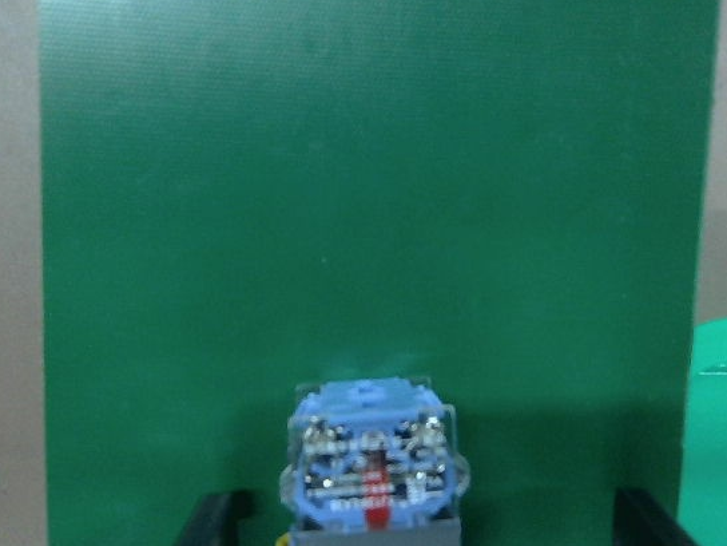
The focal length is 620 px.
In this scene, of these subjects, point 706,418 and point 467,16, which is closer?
point 467,16

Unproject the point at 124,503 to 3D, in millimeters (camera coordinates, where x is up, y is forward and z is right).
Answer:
(-52, 140, -54)

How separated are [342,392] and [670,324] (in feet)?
0.255

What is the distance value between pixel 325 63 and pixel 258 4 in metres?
0.018

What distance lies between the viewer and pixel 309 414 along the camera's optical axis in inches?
5.06

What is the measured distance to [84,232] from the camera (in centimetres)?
13.5

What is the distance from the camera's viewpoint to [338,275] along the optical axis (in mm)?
137

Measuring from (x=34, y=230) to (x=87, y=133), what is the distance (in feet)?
0.285

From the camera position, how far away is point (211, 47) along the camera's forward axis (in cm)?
13.2

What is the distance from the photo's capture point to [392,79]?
134mm

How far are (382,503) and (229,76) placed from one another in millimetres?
94

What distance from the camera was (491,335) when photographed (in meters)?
0.140

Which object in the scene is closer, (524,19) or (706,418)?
(524,19)

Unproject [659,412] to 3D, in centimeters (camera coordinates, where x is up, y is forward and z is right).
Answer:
(-3.3, 14.3, 7.0)

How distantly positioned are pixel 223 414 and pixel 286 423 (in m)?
0.014

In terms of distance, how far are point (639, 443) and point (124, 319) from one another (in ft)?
0.398

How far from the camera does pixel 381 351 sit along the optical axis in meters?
0.139

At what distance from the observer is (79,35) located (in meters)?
0.131

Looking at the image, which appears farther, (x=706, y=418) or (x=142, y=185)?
(x=706, y=418)

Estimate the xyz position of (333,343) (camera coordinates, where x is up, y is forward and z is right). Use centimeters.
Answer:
(-1.6, 13.9, -0.7)

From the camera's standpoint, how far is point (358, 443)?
12.5 cm
